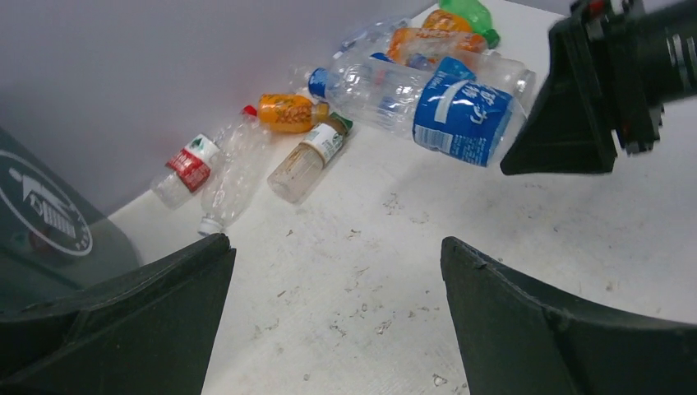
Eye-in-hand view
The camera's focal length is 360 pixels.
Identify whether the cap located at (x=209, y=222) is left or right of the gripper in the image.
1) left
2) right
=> 1
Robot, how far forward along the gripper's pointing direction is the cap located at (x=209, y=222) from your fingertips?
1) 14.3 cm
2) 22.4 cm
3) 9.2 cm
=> 2
